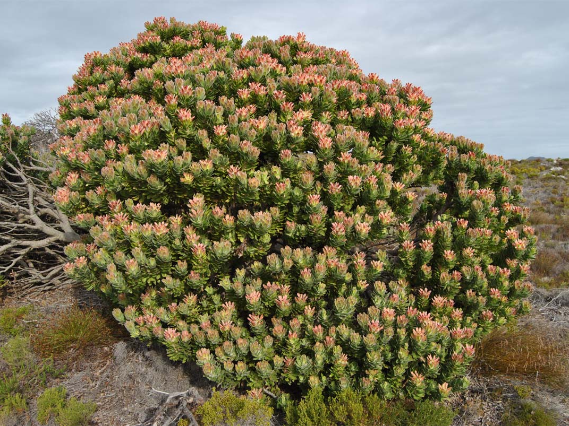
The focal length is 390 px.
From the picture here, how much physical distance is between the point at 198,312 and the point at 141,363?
1278 mm

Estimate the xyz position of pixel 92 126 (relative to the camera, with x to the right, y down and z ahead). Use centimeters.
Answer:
(-219, -99, 449)

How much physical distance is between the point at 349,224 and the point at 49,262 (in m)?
6.45

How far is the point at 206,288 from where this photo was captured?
4121 mm

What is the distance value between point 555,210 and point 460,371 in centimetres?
1523

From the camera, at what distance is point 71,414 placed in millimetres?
3909

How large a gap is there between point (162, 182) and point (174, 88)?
44.8 inches

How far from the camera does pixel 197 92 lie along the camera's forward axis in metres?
4.25

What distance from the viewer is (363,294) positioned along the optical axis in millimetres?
4505

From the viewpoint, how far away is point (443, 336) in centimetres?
385

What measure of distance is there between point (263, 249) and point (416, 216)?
219 cm

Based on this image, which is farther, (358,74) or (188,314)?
(358,74)

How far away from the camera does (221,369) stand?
156 inches

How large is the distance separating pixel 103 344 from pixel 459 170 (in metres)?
5.10

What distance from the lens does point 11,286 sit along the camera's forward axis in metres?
6.96

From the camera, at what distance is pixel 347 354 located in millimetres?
3891

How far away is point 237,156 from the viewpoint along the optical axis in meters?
4.02

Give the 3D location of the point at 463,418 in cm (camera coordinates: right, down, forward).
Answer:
(186, 214, 409)

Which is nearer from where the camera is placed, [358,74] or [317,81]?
[317,81]

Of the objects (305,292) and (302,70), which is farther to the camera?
(302,70)

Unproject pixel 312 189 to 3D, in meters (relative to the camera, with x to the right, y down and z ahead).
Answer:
(0.28, -0.24, 3.94)
